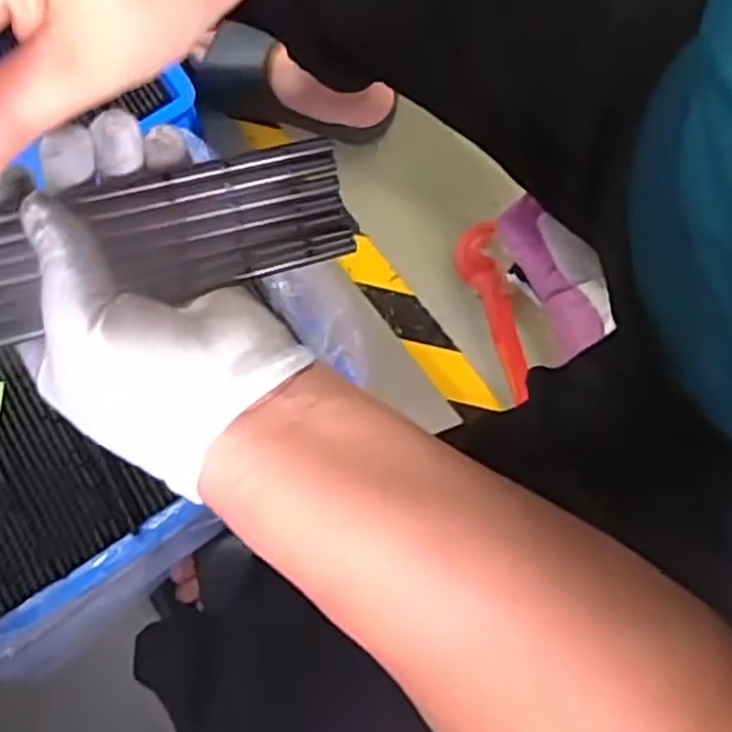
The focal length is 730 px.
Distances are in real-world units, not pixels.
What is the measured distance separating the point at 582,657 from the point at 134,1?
231 mm

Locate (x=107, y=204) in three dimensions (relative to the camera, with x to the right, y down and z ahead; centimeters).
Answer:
(-10.2, -6.6, 26.9)

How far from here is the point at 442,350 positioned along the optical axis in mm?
782

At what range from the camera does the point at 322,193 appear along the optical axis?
0.30 metres

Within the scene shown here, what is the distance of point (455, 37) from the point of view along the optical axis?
40.8cm

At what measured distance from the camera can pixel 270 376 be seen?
9.72 inches

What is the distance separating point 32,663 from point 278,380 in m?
0.55

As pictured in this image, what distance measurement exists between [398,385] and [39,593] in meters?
0.37

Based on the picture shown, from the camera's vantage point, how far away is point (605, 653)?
254 millimetres

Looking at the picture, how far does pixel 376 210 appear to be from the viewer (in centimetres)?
78.3

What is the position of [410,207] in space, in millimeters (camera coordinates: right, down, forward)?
(44, -185, 794)

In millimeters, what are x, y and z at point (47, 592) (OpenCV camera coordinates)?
(-269, 174, 640)

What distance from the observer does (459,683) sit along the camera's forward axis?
0.834 ft

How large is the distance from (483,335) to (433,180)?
175 millimetres

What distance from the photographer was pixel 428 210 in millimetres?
798

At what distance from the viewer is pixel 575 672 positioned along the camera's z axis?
0.25m
